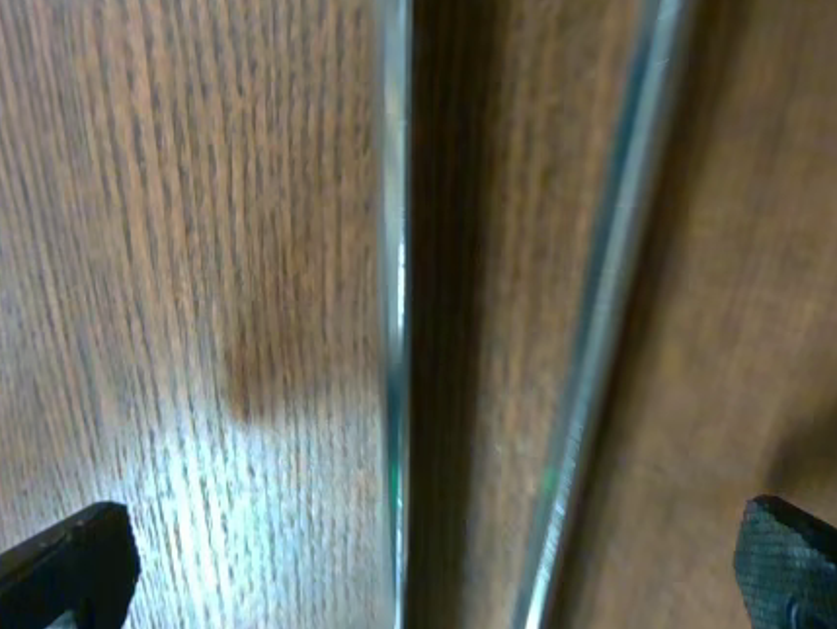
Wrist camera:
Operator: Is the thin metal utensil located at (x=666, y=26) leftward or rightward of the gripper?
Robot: right
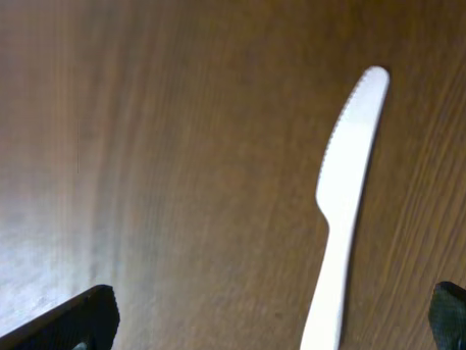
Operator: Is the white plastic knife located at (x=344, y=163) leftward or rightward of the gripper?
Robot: right
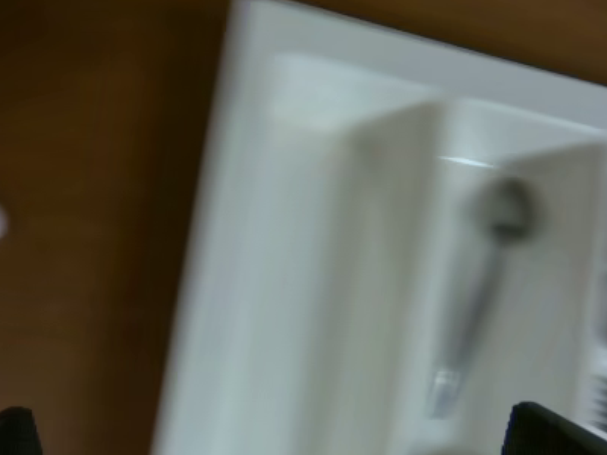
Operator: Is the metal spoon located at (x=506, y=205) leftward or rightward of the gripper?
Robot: right
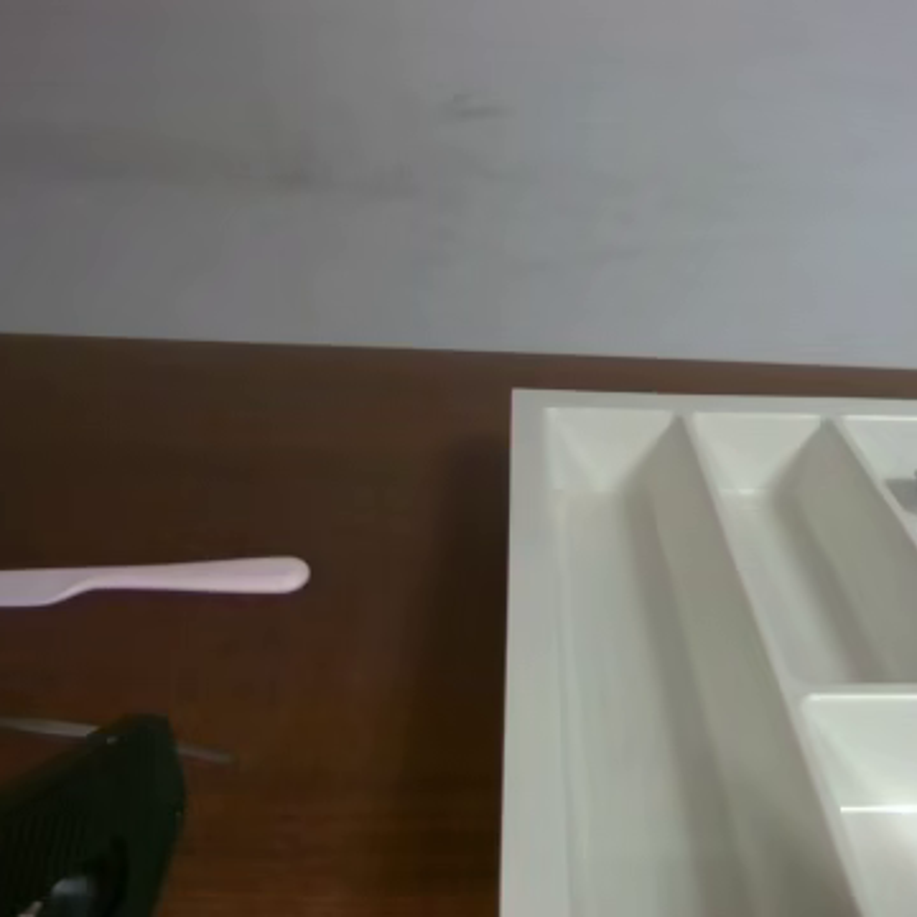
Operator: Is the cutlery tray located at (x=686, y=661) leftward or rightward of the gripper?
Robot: right
